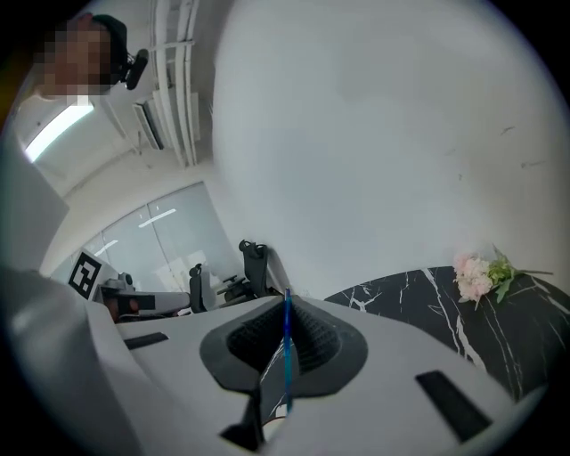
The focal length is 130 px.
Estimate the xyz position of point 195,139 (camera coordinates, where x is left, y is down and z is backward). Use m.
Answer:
(1.551, -1.538, -1.793)

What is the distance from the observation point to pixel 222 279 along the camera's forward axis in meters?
2.30

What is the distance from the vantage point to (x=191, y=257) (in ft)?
7.00

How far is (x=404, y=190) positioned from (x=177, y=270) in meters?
2.99

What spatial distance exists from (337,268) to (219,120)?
1.94m

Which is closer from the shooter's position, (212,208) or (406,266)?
(406,266)

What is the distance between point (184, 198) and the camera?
219.9 centimetres

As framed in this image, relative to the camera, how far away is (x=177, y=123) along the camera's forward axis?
1.34 metres

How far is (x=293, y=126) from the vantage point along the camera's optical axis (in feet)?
1.72

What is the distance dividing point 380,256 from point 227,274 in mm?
2514

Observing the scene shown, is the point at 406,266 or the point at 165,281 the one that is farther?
the point at 165,281

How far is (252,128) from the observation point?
79.1cm

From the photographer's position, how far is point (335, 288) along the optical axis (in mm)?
776

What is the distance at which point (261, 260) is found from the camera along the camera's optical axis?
148.7 centimetres

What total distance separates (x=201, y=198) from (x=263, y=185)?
197.6 cm

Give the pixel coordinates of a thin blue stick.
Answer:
[287, 357]

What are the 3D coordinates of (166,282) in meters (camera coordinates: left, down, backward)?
(2.203, 0.983, -1.887)

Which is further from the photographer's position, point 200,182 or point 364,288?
point 200,182
